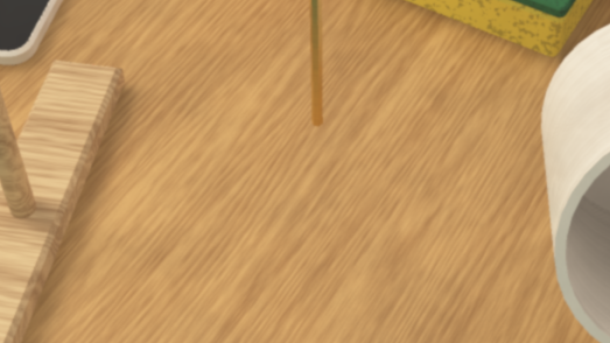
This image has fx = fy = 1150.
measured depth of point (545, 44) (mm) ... 500
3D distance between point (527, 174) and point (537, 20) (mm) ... 74
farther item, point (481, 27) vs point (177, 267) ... point (481, 27)
